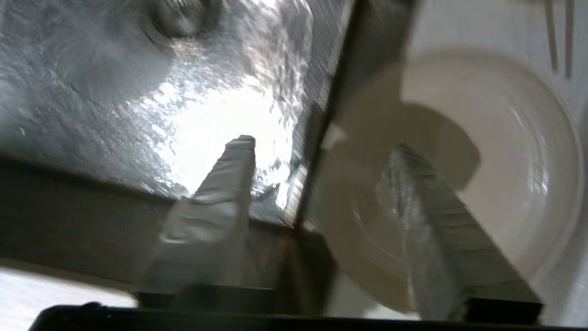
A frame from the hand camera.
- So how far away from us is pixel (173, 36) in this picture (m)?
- Close to 0.404 metres.
